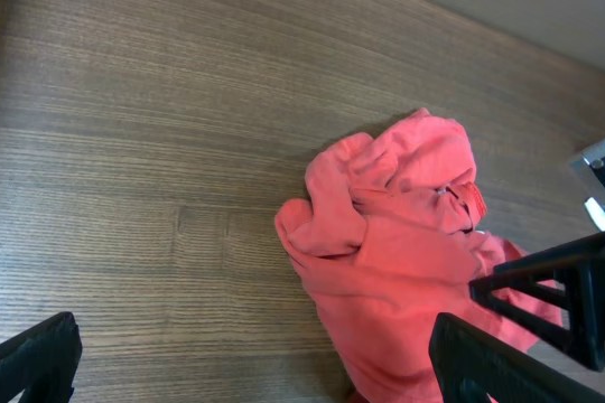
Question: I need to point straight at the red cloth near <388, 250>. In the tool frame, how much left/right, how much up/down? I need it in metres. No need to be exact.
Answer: 0.09 m to the right, 0.06 m down.

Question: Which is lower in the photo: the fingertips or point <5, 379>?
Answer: Point <5, 379>.

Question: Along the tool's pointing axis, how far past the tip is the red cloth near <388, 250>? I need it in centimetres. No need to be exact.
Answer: 13 cm.

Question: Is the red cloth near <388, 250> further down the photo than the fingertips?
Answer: No.

